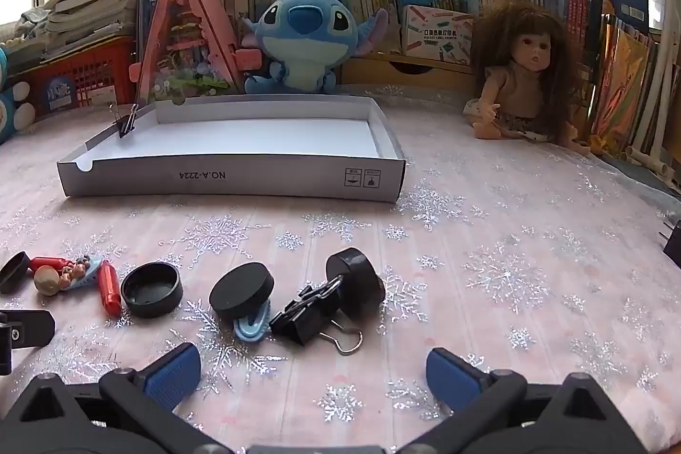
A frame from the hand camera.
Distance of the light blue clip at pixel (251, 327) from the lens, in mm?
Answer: 161
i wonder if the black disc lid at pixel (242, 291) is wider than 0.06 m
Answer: no
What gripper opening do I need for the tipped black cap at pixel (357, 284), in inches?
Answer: 0.7
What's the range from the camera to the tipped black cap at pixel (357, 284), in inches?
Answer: 6.4
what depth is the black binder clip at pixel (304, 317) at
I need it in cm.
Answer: 16.0
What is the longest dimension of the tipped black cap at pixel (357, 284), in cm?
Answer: 3.4
